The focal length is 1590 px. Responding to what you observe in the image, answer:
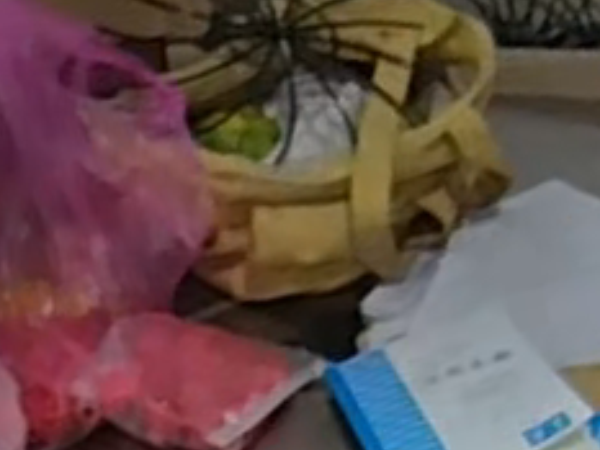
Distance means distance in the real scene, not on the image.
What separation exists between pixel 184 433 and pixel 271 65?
0.305 metres

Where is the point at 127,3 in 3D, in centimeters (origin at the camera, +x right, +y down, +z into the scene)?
(-12.3, -15.9, 116.7)

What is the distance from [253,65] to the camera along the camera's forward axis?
114.9 cm

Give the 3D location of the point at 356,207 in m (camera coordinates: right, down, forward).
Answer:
(0.037, -0.012, 1.054)

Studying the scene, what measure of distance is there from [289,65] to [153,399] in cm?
29.4

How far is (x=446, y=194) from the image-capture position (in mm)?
1132

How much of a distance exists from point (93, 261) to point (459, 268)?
0.238m

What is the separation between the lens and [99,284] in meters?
1.046

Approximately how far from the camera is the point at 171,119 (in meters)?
1.074

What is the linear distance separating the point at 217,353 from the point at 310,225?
0.113 m

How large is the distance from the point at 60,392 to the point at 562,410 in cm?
30.7

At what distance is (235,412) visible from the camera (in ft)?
3.202

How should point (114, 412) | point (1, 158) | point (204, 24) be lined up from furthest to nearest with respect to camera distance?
point (204, 24) > point (1, 158) > point (114, 412)

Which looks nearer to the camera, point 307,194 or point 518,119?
point 307,194

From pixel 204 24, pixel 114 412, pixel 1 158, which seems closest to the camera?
pixel 114 412

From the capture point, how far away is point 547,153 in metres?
1.378

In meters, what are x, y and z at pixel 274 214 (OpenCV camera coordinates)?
(-0.017, -0.007, 1.069)

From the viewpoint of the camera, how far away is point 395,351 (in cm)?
101.1

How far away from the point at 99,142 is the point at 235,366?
0.165 meters

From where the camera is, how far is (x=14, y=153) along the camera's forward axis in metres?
1.069

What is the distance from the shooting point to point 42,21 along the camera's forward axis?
1.066 metres

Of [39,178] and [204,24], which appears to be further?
[204,24]

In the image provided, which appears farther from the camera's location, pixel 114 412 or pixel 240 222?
pixel 240 222
